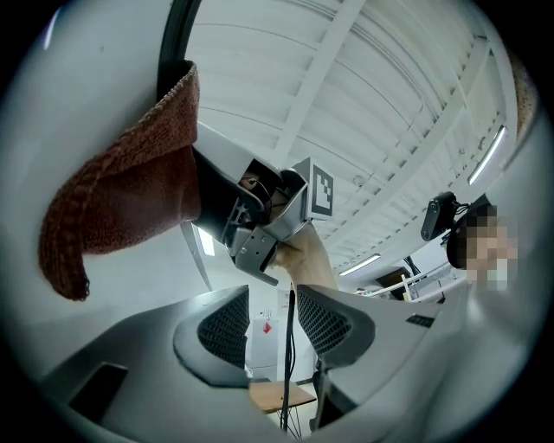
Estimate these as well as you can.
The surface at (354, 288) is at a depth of 357 cm.
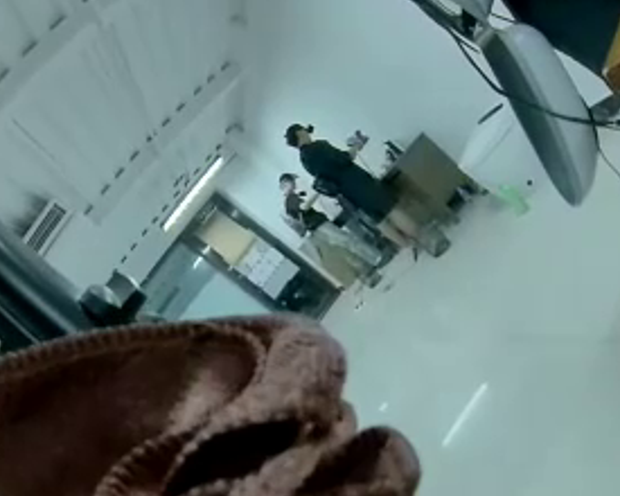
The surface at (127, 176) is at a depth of 333 cm.
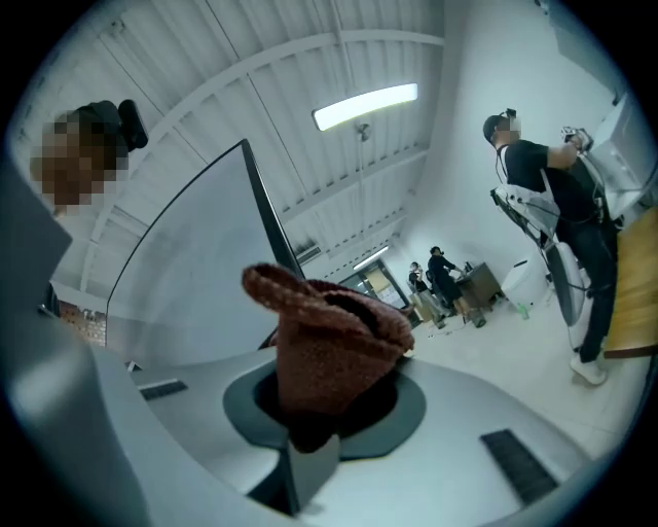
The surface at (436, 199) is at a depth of 245 cm.
